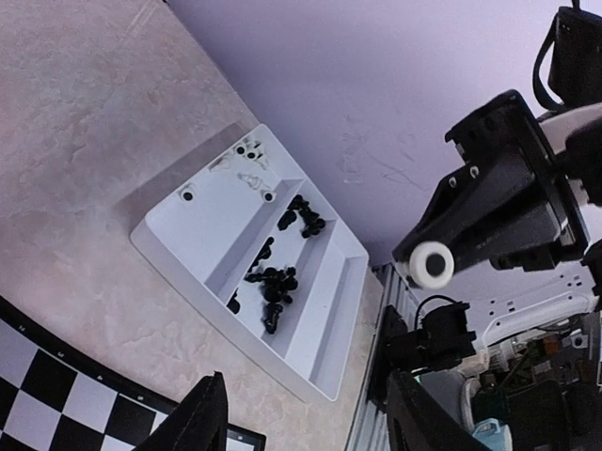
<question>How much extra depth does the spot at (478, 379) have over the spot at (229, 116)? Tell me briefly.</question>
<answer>Roughly 290 millimeters.</answer>
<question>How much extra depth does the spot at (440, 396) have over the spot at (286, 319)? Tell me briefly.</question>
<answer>Roughly 251 millimeters.</answer>
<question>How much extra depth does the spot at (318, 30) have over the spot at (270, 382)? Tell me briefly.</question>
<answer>Roughly 176 millimeters.</answer>
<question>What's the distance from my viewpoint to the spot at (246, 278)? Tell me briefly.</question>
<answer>I'd estimate 349 millimeters.</answer>
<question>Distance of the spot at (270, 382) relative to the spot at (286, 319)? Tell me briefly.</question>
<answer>70 millimeters or so.</answer>
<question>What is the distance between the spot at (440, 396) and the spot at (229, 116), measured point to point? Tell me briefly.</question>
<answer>My estimate is 671 millimeters.</answer>
